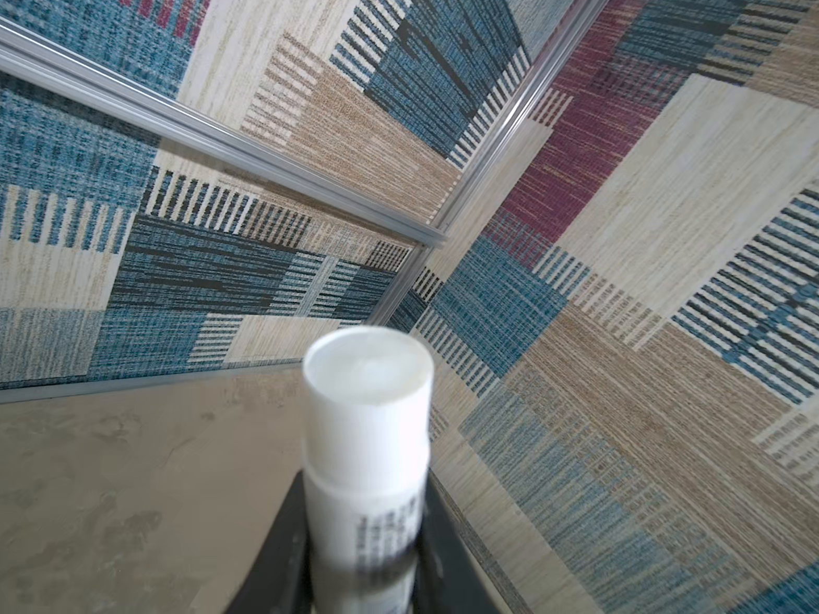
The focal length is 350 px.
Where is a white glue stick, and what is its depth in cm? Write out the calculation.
Location: (368, 367)
Opposite edges: (303, 470), (426, 470)
Apparent size = 426 − 303 = 123 px
Actual size ≈ 2.3 cm
Distance from the camera = focal length × actual size / apparent size = 350 × 2.3 / 123 = 6.5 cm
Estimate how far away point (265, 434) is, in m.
0.591
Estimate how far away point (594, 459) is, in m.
0.589
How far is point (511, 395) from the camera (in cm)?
68.2
